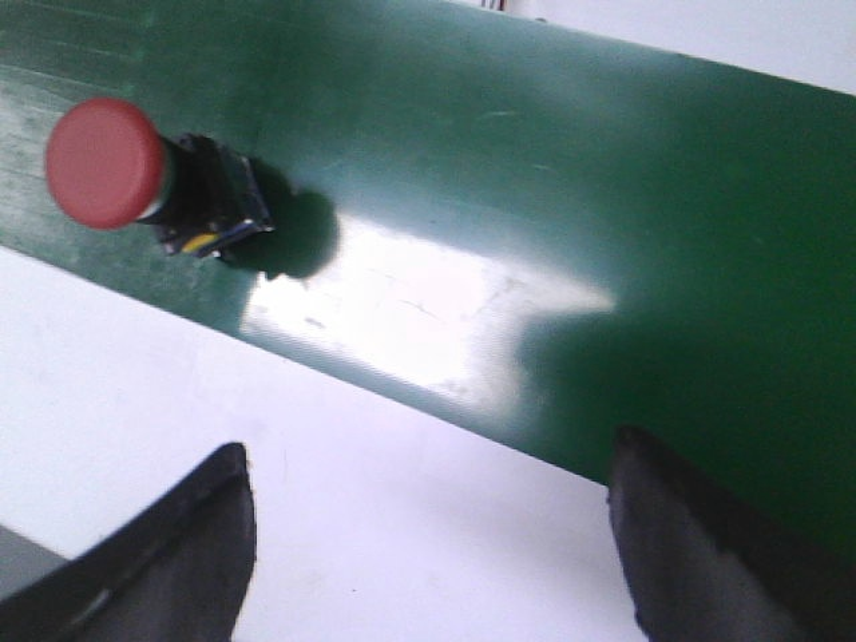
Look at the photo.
<question>How far should I advance the hand so its fingertips are level with the red button?</question>
<answer>~7.6 cm.</answer>
<question>Tell me whether the red button is left or right of the end effector.</question>
<answer>Left.</answer>
